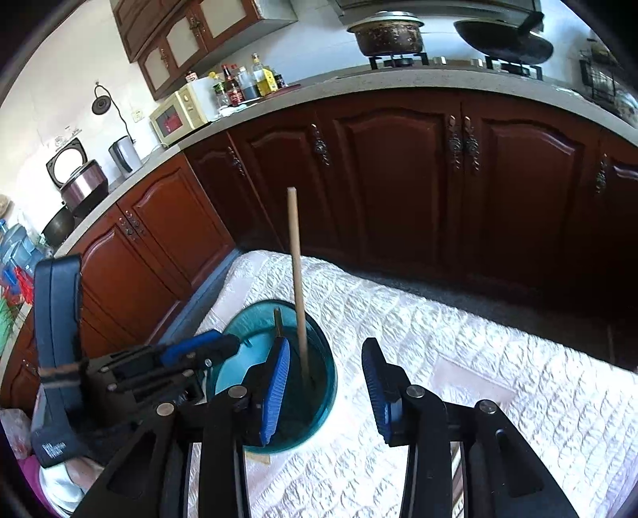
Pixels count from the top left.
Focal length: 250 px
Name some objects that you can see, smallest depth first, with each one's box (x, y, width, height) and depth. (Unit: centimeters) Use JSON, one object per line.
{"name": "teal plastic bucket", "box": [206, 300, 131, 154], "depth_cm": 17.6}
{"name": "microwave oven", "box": [150, 77, 70, 69], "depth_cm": 90.8}

